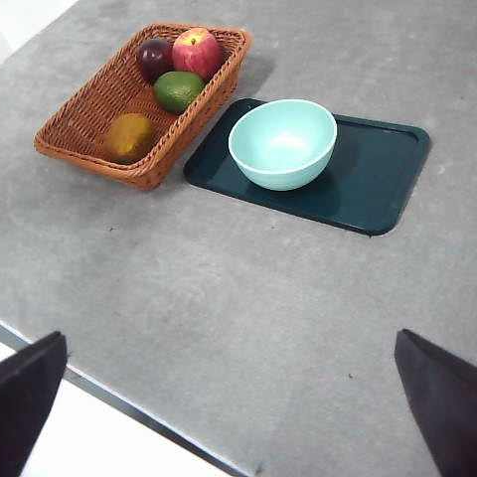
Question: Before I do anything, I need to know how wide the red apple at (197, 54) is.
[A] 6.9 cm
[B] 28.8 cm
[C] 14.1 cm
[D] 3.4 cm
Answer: [A] 6.9 cm

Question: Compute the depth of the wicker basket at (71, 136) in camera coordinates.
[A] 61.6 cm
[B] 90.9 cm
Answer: [A] 61.6 cm

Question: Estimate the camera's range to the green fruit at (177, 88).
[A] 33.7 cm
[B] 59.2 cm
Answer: [B] 59.2 cm

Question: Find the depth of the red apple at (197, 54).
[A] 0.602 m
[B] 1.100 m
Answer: [A] 0.602 m

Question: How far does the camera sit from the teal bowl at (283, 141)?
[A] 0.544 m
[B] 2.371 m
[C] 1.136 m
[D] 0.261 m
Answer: [A] 0.544 m

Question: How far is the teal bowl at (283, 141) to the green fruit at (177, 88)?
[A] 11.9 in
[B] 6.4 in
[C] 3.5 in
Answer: [B] 6.4 in

